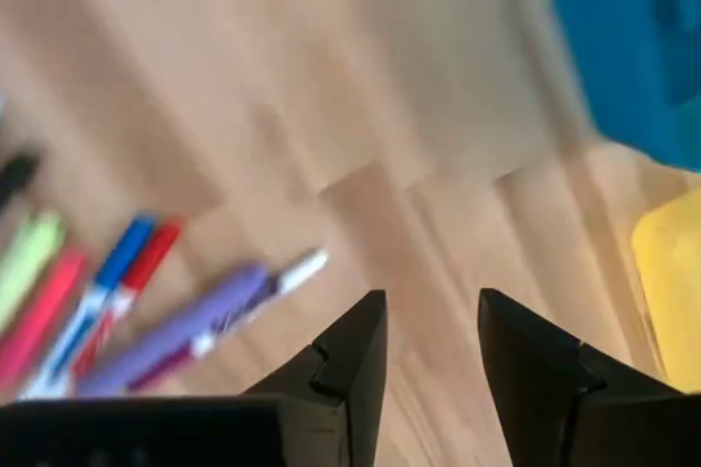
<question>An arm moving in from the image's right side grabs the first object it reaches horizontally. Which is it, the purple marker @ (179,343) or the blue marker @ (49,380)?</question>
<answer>The purple marker.</answer>
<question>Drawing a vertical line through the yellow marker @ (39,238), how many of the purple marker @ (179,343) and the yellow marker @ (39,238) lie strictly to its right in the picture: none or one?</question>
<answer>One.</answer>
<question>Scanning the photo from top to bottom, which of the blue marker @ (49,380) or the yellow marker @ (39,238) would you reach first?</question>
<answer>The yellow marker.</answer>
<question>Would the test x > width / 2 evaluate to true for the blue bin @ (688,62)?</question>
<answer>Yes.</answer>
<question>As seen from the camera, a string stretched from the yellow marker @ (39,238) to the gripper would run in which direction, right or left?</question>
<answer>Right.</answer>
